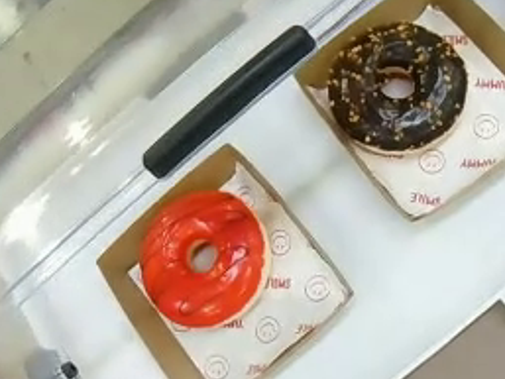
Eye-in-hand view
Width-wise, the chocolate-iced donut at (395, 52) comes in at 9.0 centimeters.
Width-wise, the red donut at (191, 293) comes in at 8.5 centimeters.
